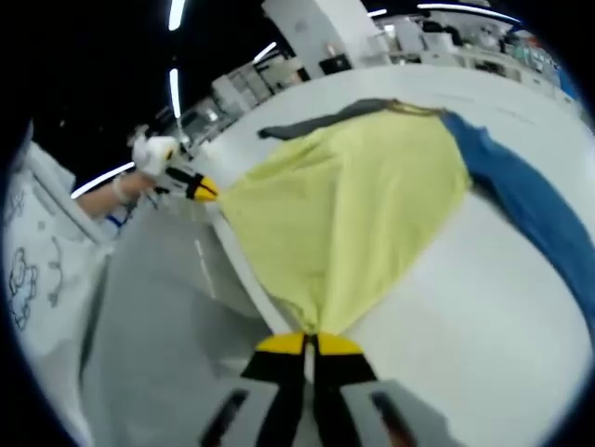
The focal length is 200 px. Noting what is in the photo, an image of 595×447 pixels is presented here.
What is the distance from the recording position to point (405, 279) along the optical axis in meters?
0.140

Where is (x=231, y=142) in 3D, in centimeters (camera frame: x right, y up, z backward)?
(-37.2, 49.0, -83.3)

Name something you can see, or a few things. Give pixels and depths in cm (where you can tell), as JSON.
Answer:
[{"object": "blue sleeve", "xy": [521, 205]}, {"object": "grey sleeve", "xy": [316, 121], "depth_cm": 43.7}]

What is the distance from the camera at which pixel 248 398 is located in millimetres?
50

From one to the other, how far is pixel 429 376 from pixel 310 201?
22.8cm

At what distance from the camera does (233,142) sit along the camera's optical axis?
0.785 meters

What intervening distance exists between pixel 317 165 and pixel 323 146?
5.0cm

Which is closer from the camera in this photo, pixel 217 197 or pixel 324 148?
pixel 324 148

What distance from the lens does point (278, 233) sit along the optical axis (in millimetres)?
243

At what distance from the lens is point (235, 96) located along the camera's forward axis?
4.195 meters

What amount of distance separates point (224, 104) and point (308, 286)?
19.956ft

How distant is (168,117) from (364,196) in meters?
6.182

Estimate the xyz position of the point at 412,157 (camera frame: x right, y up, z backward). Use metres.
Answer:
(0.138, 0.107, -0.210)

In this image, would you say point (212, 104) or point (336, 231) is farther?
point (212, 104)

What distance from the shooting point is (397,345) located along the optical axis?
0.388 feet

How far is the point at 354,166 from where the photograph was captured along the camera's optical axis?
9.70 inches

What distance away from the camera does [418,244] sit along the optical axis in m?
0.149
